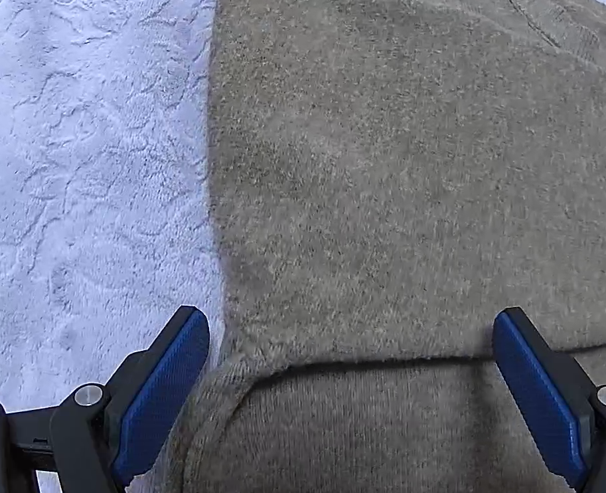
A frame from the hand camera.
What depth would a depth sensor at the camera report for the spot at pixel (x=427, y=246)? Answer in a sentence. The spot at pixel (x=427, y=246) appears at a camera distance of 13.1 centimetres.
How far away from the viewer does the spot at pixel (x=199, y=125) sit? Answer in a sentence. The range from the camera to the spot at pixel (x=199, y=125) is 14.5 centimetres.
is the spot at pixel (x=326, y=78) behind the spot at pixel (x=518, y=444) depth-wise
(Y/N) Y
